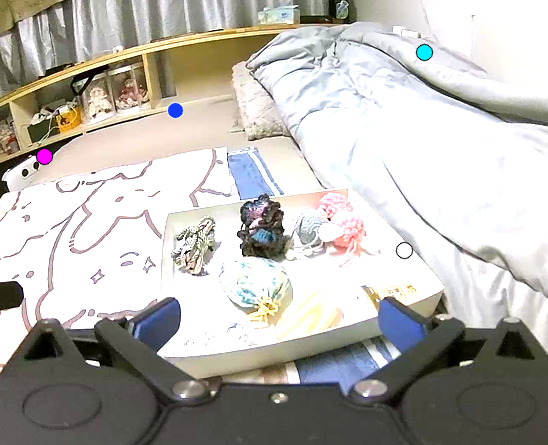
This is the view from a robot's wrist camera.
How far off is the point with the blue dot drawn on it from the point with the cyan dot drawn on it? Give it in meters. 0.953 m
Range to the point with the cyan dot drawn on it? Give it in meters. 0.717 m
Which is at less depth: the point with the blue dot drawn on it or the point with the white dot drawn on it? the point with the white dot drawn on it
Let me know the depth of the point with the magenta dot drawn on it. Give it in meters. 1.131 m
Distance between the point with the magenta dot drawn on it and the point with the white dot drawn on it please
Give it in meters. 1.483 m
